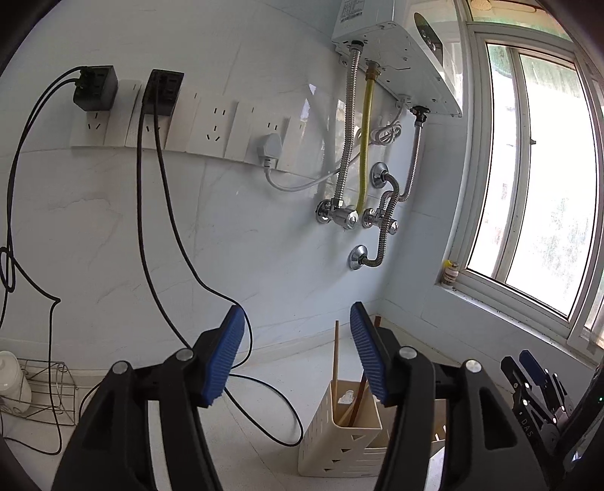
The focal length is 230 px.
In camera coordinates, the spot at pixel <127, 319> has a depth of 28.2 cm.
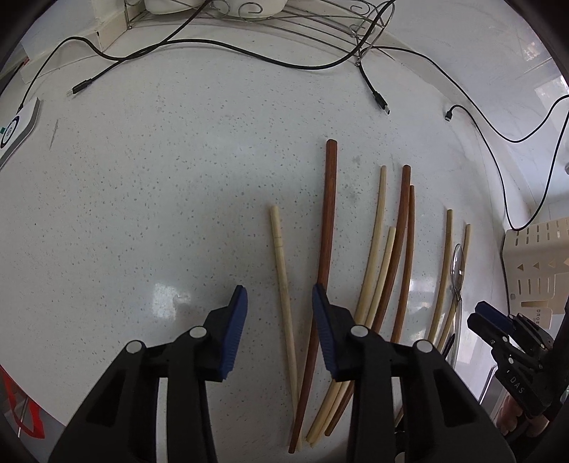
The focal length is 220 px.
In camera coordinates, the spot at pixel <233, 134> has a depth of 14.1 cm.
